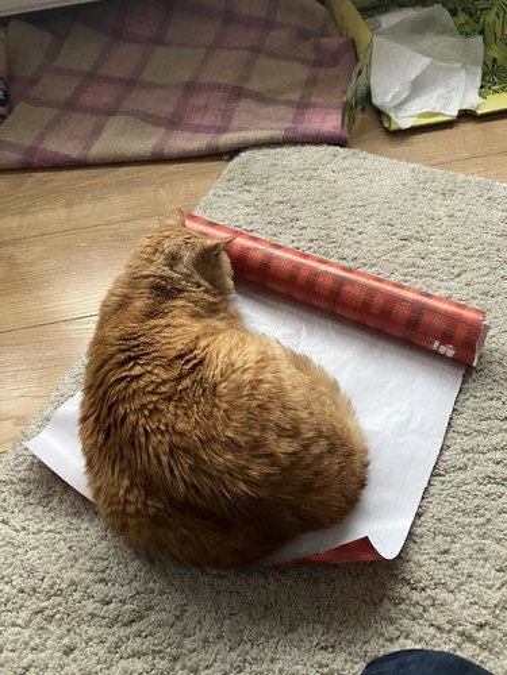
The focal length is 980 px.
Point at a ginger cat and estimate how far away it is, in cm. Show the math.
Pixel: (207, 415)
Edges: (129, 263), (277, 547)
Apparent size = √((277 - 129)² + (547 - 263)²) = 320 px
Actual size ≈ 44.0 cm
Depth = focal length × actual size / apparent size = 980 × 44.0 / 320 = 134.8 cm
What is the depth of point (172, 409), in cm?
133.1
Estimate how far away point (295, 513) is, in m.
1.331
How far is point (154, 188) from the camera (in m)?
1.974
